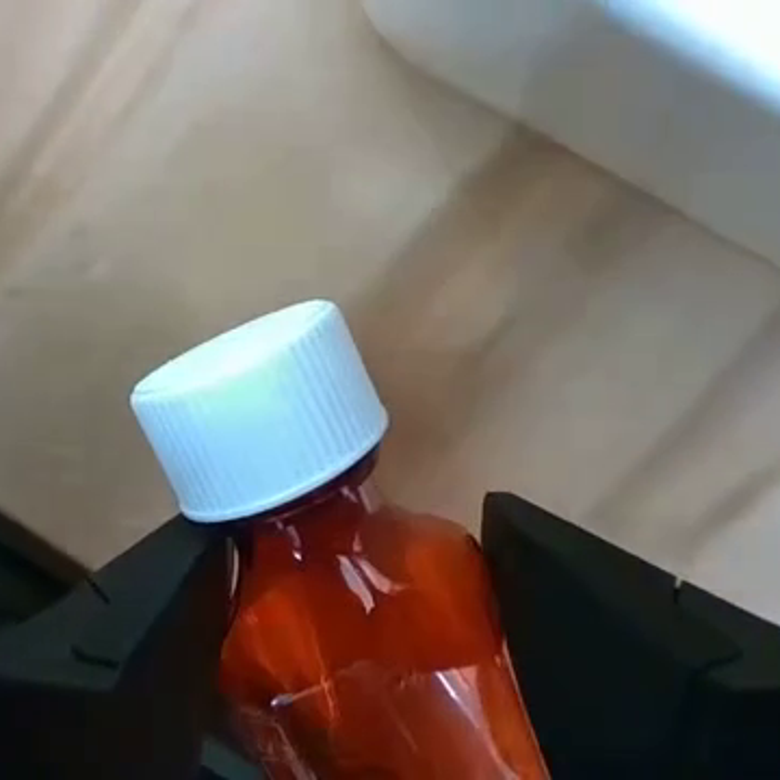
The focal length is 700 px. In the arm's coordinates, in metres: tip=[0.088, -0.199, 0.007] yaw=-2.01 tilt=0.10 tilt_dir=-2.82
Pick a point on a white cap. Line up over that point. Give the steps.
White cap: pixel (258, 408)
Where the gripper would land: (363, 518)
Error right in the picture: about -0.015 m
Error up in the picture: about 0.026 m
Picture right, in the arm's axes = (cos(yaw), sin(yaw)) = (cos(-2.01), sin(-2.01)) = (-0.425, -0.905)
Picture up, in the arm's axes = (-sin(yaw), cos(yaw)) = (0.905, -0.425)
Move = error right * picture right + error up * picture up = -0.015 * (-0.425, -0.905) + 0.026 * (0.905, -0.425) = (0.030, 0.003) m
Target = tip + move = (0.088, -0.199) + (0.030, 0.003) = (0.118, -0.196) m
Distance to move = sqrt(0.030^2 + 0.003^2) = 0.030 m
Already lined up (within 0.02 m)? 0.030 >= 0.02, so no
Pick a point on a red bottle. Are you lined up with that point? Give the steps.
Red bottle: pixel (371, 638)
Where the gripper would land: (363, 518)
Error right in the picture: about -0.002 m
Error up in the picture: about -0.002 m
Picture right, in the arm's axes = (cos(yaw), sin(yaw)) = (cos(-2.01), sin(-2.01)) = (-0.425, -0.905)
Picture up, in the arm's axes = (-sin(yaw), cos(yaw)) = (0.905, -0.425)
Move = error right * picture right + error up * picture up = -0.002 * (-0.425, -0.905) + (-0.002) * (0.905, -0.425) = (-0.001, 0.003) m
Target = tip + move = (0.088, -0.199) + (-0.001, 0.003) = (0.087, -0.196) m
Distance to move = sqrt((-0.001)^2 + 0.003^2) = 0.003 m
Lined up (within 0.02 m)? 0.003 < 0.02, so yes
